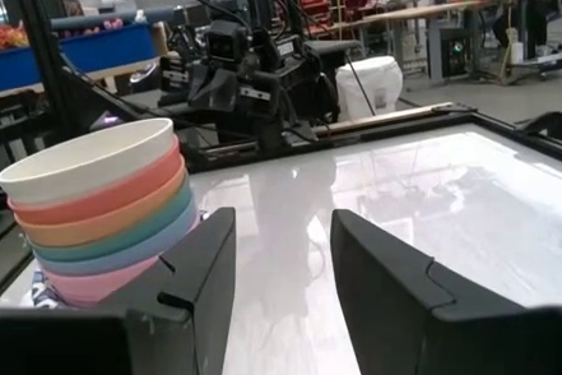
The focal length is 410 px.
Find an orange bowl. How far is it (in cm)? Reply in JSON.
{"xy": [140, 184], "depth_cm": 30.9}
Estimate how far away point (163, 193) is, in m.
0.33
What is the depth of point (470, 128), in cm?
67.8
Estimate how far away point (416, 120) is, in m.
0.77
